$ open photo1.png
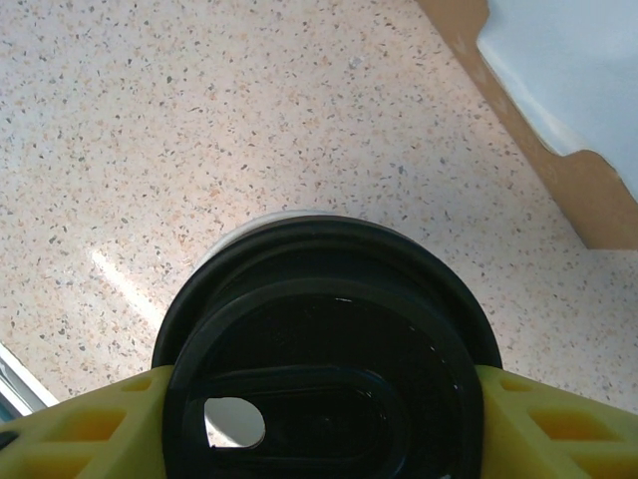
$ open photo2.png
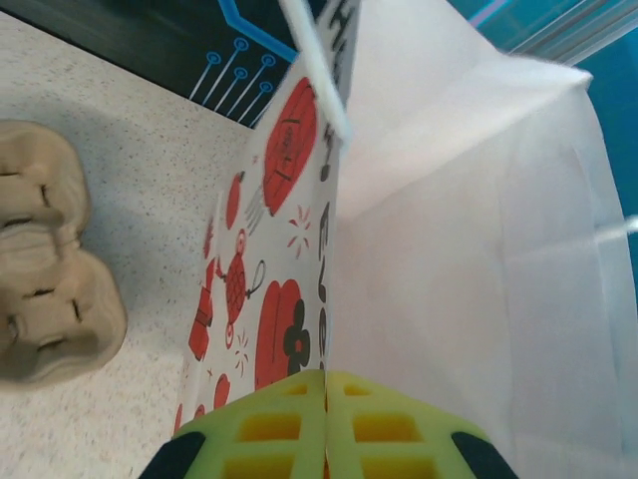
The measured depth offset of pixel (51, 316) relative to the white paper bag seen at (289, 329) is 200 millimeters.
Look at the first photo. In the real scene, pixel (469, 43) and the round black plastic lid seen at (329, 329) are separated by 209 millimeters, point to point.
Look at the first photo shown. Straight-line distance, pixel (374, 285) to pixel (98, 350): 231 millimeters.
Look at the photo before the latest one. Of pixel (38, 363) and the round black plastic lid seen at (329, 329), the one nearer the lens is the round black plastic lid seen at (329, 329).
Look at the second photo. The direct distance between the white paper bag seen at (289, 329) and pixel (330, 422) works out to 65 millimeters.
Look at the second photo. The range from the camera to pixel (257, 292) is 159 millimeters.
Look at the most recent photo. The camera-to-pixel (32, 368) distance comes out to 290 millimeters.
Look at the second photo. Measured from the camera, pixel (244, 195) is 192 millimeters away.
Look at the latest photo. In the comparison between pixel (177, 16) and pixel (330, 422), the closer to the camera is pixel (330, 422).
